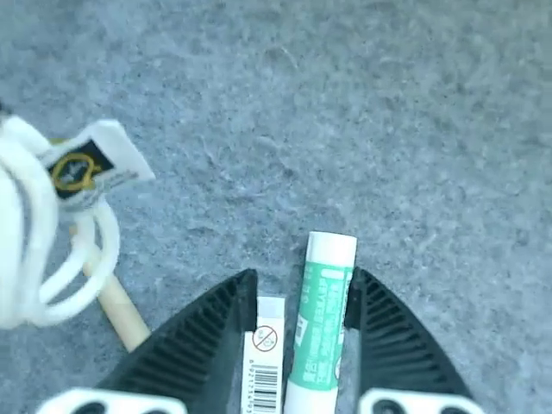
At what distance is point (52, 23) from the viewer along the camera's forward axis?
0.19 meters

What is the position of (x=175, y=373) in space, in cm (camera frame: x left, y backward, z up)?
(2.4, -8.3, -3.5)

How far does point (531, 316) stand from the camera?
0.16 metres

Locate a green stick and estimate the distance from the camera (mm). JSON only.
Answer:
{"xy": [321, 328], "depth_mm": 150}

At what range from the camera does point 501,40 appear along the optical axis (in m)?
0.18

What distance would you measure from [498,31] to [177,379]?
195 millimetres

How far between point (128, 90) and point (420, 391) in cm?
17.4

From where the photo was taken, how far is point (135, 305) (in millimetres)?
172

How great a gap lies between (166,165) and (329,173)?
7.5 centimetres

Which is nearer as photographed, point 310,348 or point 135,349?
point 135,349

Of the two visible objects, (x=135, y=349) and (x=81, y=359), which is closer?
(x=135, y=349)

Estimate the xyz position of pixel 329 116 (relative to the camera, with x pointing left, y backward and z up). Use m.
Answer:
(-0.020, -0.179, 0.042)

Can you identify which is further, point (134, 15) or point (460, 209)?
point (134, 15)

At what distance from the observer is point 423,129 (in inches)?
6.92

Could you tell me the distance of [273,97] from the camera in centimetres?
18.1

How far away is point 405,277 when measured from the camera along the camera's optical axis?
0.551 ft

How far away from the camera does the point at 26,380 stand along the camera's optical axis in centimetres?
17.1

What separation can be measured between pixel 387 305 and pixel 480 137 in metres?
0.11
